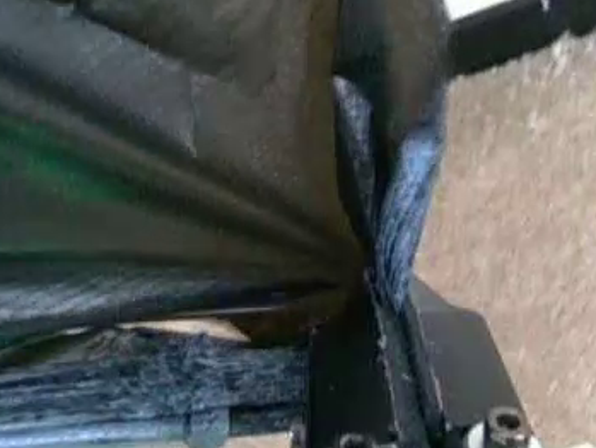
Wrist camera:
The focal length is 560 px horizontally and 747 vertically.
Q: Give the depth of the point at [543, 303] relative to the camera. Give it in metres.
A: 0.442 m.
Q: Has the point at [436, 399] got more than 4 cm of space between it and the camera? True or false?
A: True.
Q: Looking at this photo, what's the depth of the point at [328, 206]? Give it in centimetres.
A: 13.6 cm.
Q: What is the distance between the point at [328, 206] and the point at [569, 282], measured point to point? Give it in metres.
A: 0.374 m.
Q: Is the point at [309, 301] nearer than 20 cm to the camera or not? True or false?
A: True.
